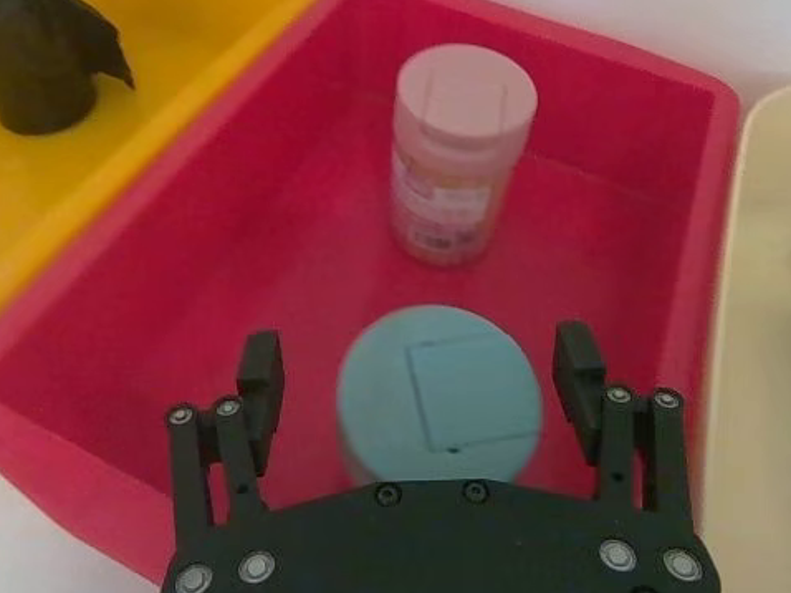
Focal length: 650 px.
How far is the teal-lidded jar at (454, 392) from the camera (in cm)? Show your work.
True span ≈ 5.0 cm
Opposite edges: (336, 391), (540, 394)
Apparent span = √((540 - 336)² + (394 - 391)²) = 204 px
Distance from the camera = focal length × true span / apparent span = 650 × 5.0 / 204 = 15.9 cm
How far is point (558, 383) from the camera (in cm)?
17.1
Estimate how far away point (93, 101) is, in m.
0.328
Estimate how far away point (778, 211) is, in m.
0.303
